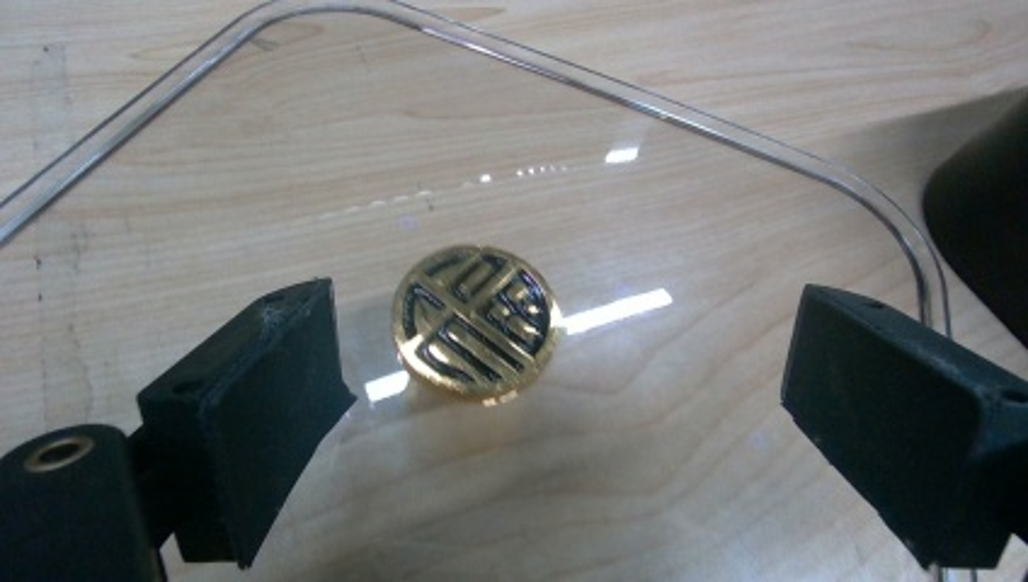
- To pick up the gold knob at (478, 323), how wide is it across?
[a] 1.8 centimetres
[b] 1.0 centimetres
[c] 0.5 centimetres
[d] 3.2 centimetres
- d
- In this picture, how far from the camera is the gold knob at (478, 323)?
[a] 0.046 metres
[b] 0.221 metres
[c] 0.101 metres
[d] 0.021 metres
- c
